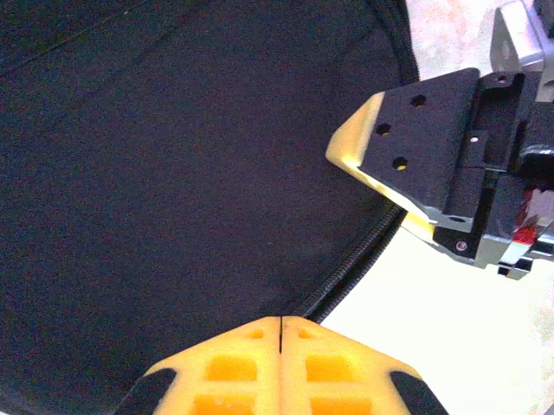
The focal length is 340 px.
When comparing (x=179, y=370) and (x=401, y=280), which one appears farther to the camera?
(x=401, y=280)

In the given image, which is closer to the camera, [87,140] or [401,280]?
[87,140]

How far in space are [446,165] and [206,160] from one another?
0.102 metres

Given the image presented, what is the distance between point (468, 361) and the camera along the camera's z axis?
0.244 m

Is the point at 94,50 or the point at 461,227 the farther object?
the point at 94,50

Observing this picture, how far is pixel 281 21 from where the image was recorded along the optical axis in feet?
0.554

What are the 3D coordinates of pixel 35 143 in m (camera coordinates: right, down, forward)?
(-0.102, -0.027, 0.143)

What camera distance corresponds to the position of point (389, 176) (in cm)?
13.3

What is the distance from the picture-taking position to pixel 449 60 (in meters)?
0.265

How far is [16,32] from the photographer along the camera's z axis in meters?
0.156

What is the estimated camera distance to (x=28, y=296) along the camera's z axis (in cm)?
14.1

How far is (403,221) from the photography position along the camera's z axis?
6.94 inches

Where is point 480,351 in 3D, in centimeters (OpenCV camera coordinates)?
(15.0, 10.6, 24.8)

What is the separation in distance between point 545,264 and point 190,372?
1.033ft

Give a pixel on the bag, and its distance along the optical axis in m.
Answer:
[174, 173], 0.157 m

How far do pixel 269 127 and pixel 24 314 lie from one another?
135 mm

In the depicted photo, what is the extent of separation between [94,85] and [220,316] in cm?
12.1

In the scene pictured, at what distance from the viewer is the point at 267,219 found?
0.170m
